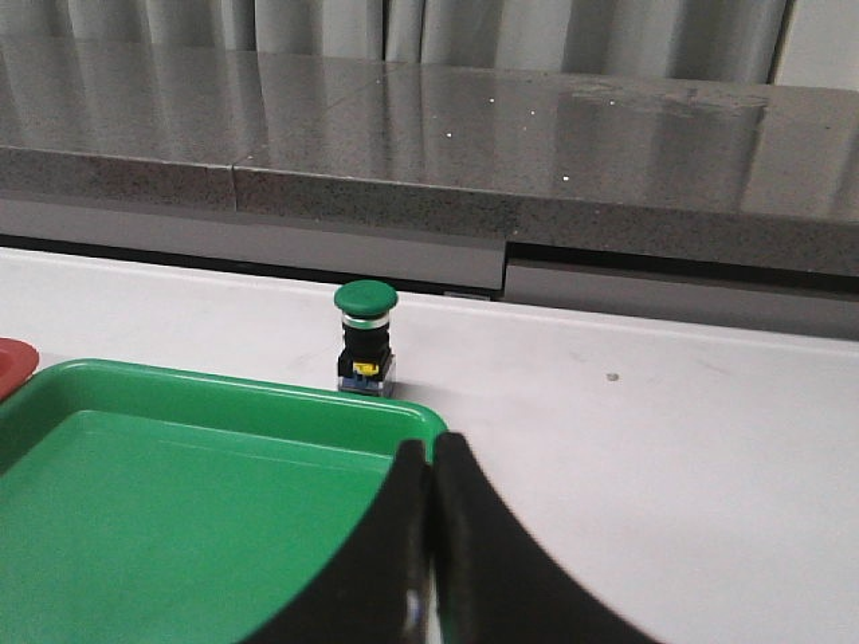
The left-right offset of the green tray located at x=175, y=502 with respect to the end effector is 5.3 inches left.
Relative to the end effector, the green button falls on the left.
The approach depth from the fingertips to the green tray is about 7.4 inches.
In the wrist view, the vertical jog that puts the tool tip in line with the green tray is 5.7 inches down.
